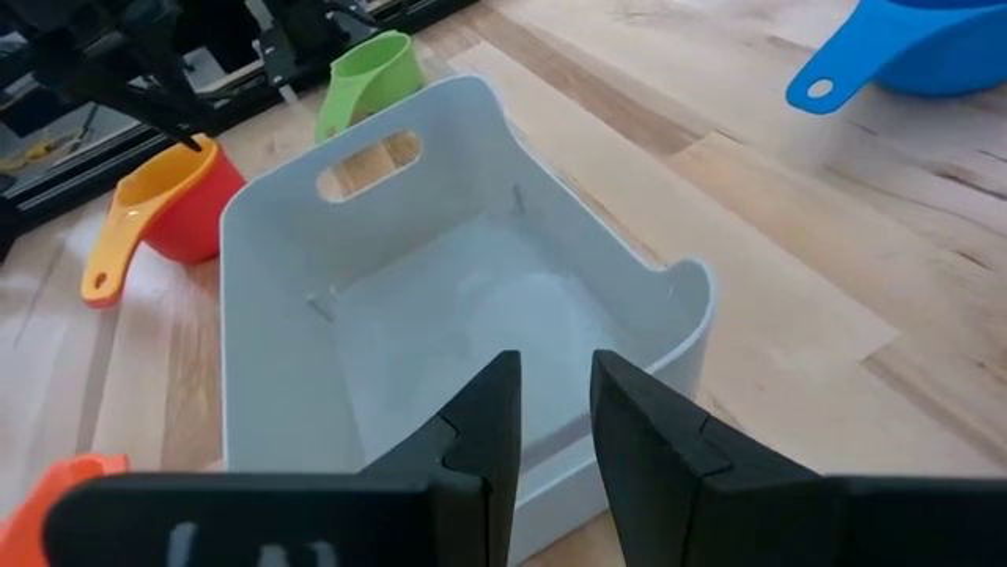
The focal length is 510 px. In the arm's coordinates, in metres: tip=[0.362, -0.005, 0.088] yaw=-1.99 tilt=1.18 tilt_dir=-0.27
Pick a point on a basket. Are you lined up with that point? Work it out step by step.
Basket: pixel (463, 265)
Where the gripper would land if lowered vertically: (638, 531)
Offset right in the picture ≈ -0.070 m
Offset up in the picture ≈ 0.145 m
Picture right, in the arm's axes = (cos(yaw), sin(yaw)) = (cos(-1.99), sin(-1.99)) = (-0.407, -0.913)
Picture up, in the arm's axes = (-sin(yaw), cos(yaw)) = (0.913, -0.407)
Move = offset right · picture right + offset up · picture up = -0.070 · (-0.407, -0.913) + 0.145 · (0.913, -0.407) = (0.161, 0.005) m
Goal = tip + move = (0.362, -0.005) + (0.161, 0.005) = (0.523, 0.000) m
Distance to move = √(0.161² + 0.005²) = 0.161 m
Lined up (within 0.02 m)? 0.161 ≥ 0.02, so no
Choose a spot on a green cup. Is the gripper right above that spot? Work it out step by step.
Green cup: pixel (375, 71)
Where the gripper would land if lowered vertically: (638, 531)
Offset right in the picture ≈ -0.139 m
Offset up in the picture ≈ 0.346 m
Picture right, in the arm's axes = (cos(yaw), sin(yaw)) = (cos(-1.99), sin(-1.99)) = (-0.407, -0.913)
Picture up, in the arm's axes = (-sin(yaw), cos(yaw)) = (0.913, -0.407)
Move = offset right · picture right + offset up · picture up = -0.139 · (-0.407, -0.913) + 0.346 · (0.913, -0.407) = (0.372, -0.014) m
Goal = tip + move = (0.362, -0.005) + (0.372, -0.014) = (0.734, -0.019) m
Distance to move = √(0.372² + (-0.014)²) = 0.372 m
Lined up (within 0.02 m)? 0.372 ≥ 0.02, so no
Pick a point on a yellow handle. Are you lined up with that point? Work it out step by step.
Yellow handle: pixel (128, 221)
Where the gripper would land if lowered vertically: (638, 531)
Offset right in the picture ≈ -0.287 m
Offset up in the picture ≈ 0.203 m
Picture right, in the arm's axes = (cos(yaw), sin(yaw)) = (cos(-1.99), sin(-1.99)) = (-0.407, -0.913)
Picture up, in the arm's axes = (-sin(yaw), cos(yaw)) = (0.913, -0.407)
Move = offset right · picture right + offset up · picture up = -0.287 · (-0.407, -0.913) + 0.203 · (0.913, -0.407) = (0.302, 0.179) m
Goal = tip + move = (0.362, -0.005) + (0.302, 0.179) = (0.664, 0.174) m
Distance to move = √(0.302² + 0.179²) = 0.351 m
Lined up (within 0.02 m)? 0.351 ≥ 0.02, so no
